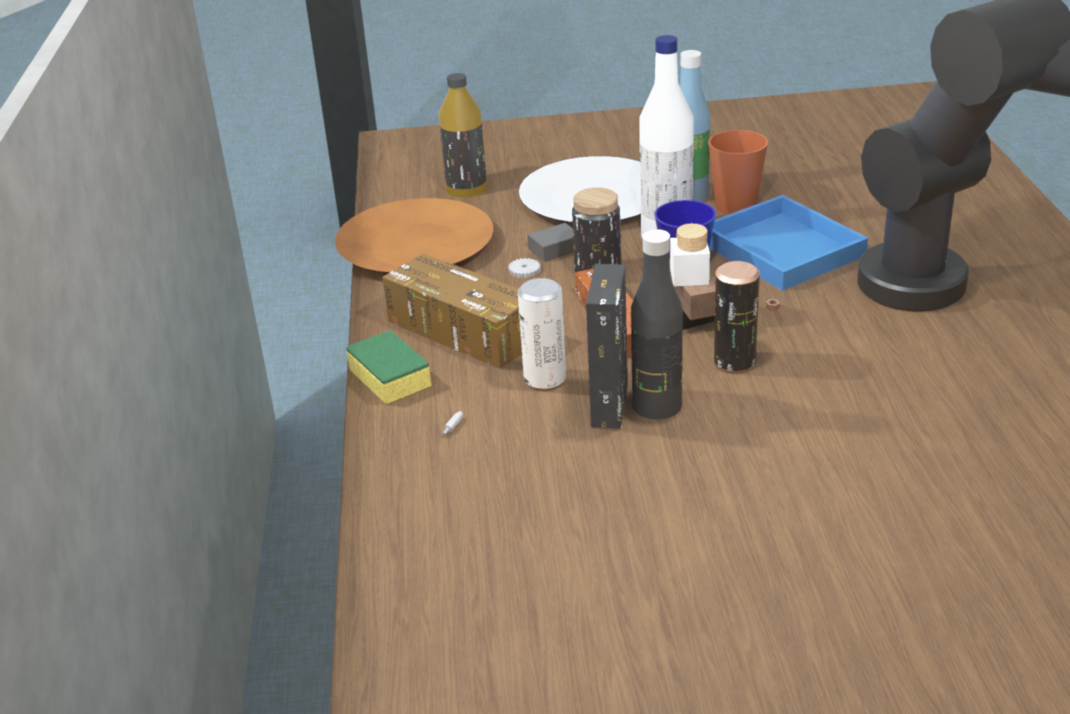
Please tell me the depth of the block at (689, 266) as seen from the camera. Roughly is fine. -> 1.7 m.
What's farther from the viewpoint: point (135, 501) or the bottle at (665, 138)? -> The bottle at (665, 138).
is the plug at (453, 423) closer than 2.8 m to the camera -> Yes.
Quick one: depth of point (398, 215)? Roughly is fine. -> 2.0 m.
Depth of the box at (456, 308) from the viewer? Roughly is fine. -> 1.7 m.
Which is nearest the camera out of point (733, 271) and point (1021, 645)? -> Point (1021, 645).
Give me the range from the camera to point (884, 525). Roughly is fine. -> 1.4 m.
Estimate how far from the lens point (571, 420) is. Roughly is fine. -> 1.6 m.
